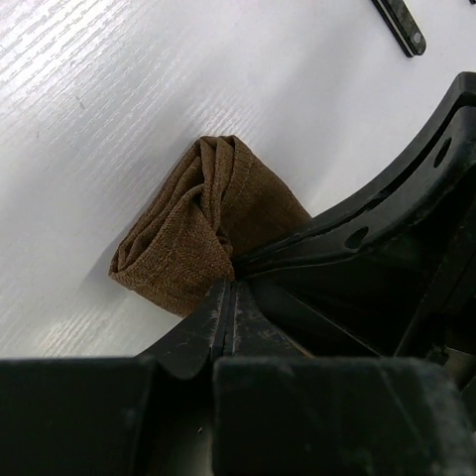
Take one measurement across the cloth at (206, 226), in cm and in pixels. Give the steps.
True size ~ 8.0 cm
Edges: (141, 294), (265, 167)
Apparent size = sqrt((265 - 141)**2 + (294 - 167)**2) = 177 px
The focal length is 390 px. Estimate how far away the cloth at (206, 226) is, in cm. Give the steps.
Distance from the camera = focal length * true size / apparent size = 390 * 8.0 / 177 = 17.6 cm
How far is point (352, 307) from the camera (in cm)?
13.0
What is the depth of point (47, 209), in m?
0.153
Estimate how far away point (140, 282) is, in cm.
15.1
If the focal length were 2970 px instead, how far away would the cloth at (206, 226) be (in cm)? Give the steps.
Distance from the camera = focal length * true size / apparent size = 2970 * 8.0 / 177 = 134.2 cm
